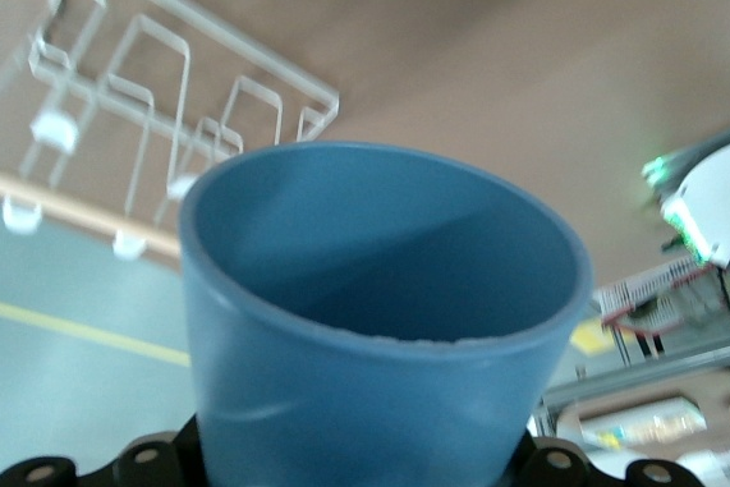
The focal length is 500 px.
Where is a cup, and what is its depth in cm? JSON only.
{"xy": [377, 318], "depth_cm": 18.4}
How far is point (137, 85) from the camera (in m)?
0.436
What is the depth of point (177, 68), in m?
0.426
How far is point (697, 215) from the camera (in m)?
0.565
